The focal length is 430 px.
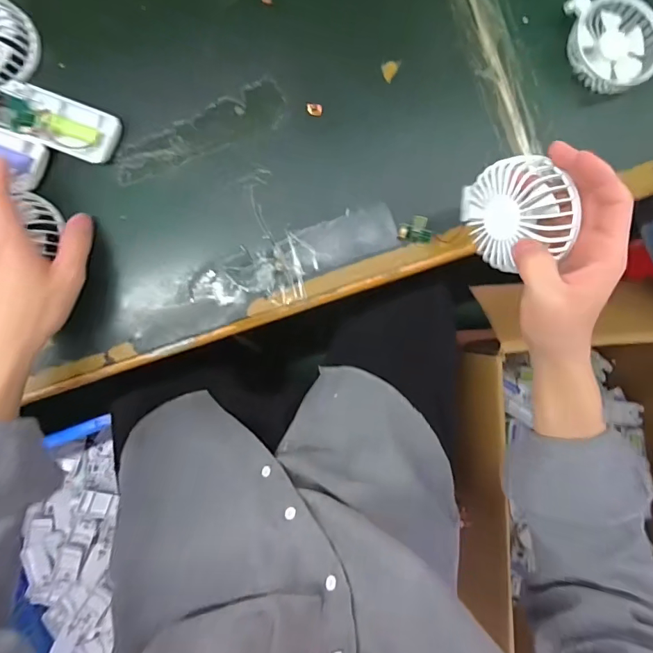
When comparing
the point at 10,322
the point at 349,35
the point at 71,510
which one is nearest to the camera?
the point at 10,322

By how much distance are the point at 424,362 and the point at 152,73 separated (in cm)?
49.2

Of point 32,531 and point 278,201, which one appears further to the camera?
point 32,531

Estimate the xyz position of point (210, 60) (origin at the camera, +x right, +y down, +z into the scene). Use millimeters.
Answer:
(-108, -256, 409)

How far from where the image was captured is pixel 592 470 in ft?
1.03

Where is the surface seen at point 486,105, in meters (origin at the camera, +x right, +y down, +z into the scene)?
(0.161, -0.222, 0.394)

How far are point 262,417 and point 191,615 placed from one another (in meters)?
0.21

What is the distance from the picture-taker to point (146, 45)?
16.05 inches

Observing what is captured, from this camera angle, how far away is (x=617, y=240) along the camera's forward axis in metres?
0.25

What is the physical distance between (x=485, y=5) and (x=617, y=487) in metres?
0.45

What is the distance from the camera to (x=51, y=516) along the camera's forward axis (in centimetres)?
102.9

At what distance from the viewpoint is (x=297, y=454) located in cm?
51.9

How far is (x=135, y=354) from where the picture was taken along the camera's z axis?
435 mm

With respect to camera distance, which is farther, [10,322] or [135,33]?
[135,33]

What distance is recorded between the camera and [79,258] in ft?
1.31

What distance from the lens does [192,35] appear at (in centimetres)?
40.8

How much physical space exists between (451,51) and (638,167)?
0.23 meters

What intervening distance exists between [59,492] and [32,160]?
33.53 inches

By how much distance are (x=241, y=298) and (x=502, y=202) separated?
25.0cm

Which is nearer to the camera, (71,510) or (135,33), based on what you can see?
(135,33)

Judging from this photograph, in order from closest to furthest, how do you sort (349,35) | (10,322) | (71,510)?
(10,322)
(349,35)
(71,510)

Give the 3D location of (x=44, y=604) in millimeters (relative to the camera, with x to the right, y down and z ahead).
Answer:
(-534, 529, 1012)

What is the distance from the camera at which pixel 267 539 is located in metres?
0.45
